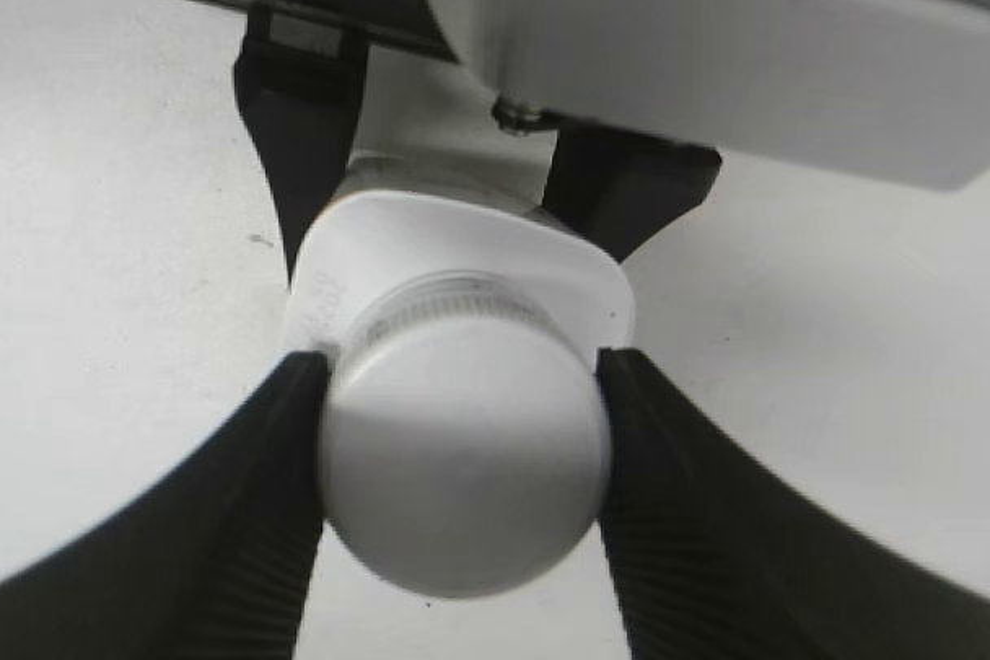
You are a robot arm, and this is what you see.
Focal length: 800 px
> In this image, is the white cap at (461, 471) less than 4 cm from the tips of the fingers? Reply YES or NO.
YES
